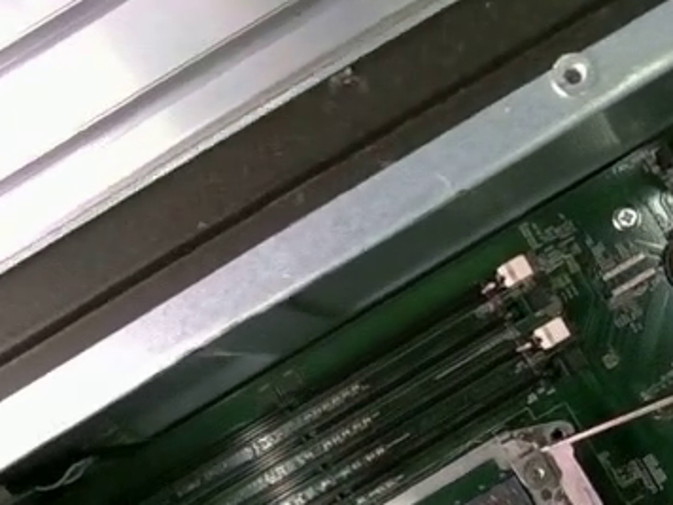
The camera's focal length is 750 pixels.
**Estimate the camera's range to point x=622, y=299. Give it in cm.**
22.1 cm

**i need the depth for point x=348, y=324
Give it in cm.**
23.0 cm

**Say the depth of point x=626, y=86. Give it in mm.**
82 mm

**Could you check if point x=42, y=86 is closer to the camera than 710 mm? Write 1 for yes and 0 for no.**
1

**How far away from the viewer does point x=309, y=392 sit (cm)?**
22.9 cm

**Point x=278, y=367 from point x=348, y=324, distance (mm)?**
25 mm

